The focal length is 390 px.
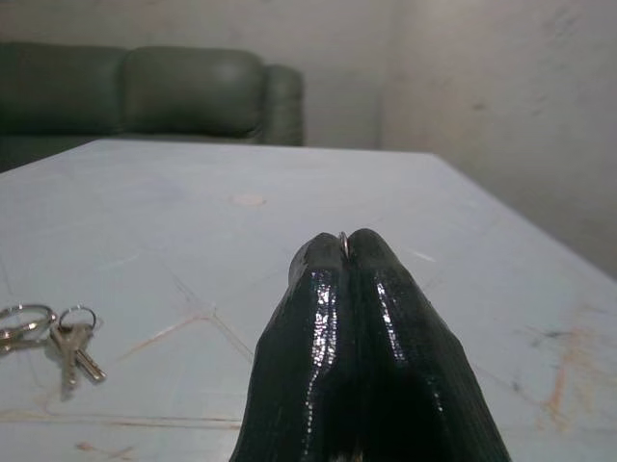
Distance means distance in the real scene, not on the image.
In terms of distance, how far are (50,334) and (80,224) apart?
20.0 cm

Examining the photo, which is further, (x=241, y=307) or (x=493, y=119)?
(x=493, y=119)

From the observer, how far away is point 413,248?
39.3 centimetres

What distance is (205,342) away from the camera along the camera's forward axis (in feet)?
0.811

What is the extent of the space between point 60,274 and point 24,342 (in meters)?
0.086

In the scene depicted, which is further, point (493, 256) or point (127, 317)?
point (493, 256)

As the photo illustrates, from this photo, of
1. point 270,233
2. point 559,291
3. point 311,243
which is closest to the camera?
point 311,243

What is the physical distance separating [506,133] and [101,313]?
2.660ft

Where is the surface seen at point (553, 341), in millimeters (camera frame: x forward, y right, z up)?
(265, 167, -78)

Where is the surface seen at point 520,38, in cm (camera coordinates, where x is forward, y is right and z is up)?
(79.2, 43.0, 38.5)

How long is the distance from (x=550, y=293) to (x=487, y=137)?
0.617m

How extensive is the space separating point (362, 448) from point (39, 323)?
0.874 feet

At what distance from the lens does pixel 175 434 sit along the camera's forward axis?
18.8 centimetres

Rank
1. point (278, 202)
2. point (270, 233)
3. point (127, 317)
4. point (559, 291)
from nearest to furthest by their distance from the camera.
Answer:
point (127, 317) → point (559, 291) → point (270, 233) → point (278, 202)

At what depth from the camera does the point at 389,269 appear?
0.248 feet

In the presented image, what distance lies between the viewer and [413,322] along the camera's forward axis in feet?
0.212

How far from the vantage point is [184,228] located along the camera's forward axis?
414 millimetres

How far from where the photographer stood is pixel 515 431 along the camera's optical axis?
0.653 feet

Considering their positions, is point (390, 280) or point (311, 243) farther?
point (311, 243)

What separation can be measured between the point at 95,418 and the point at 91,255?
0.629 ft

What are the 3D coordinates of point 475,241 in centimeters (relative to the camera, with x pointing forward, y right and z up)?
(41.7, 17.8, -1.5)

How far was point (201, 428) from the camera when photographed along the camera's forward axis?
192 mm

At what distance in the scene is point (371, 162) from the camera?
2.637 feet
